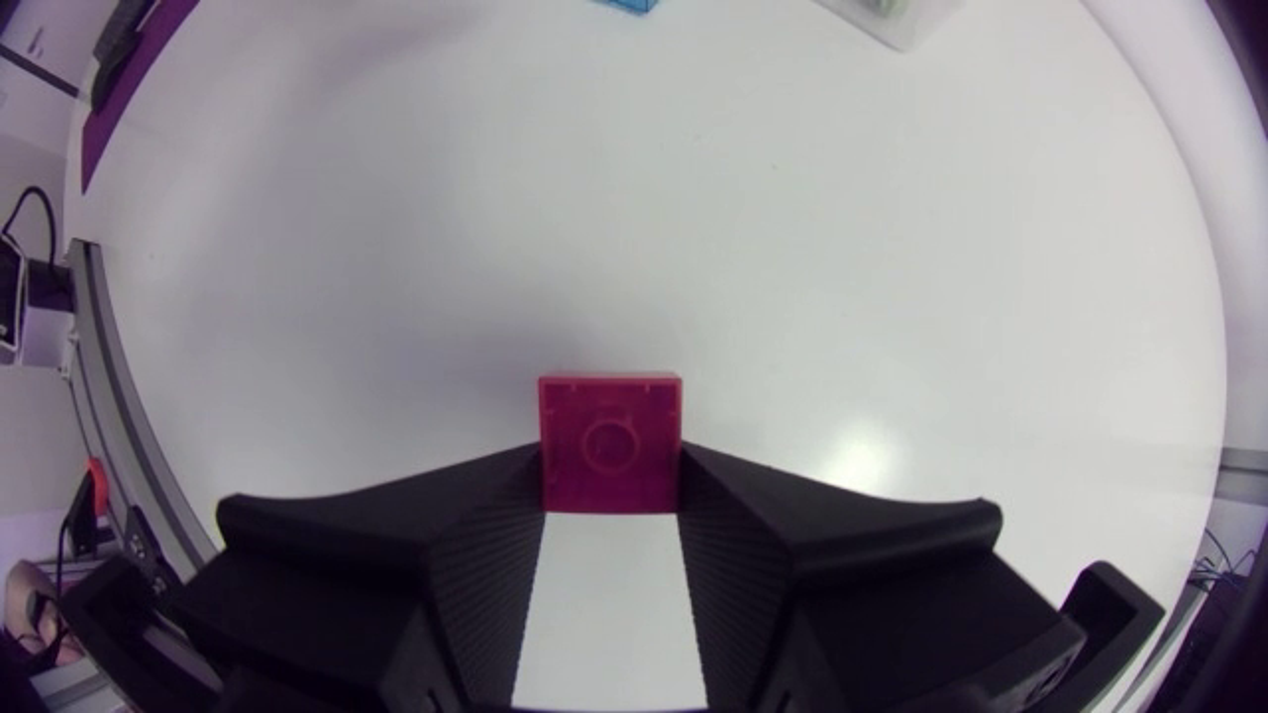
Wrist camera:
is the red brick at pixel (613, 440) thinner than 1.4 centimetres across No
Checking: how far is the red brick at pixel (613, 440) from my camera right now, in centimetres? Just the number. 9.5
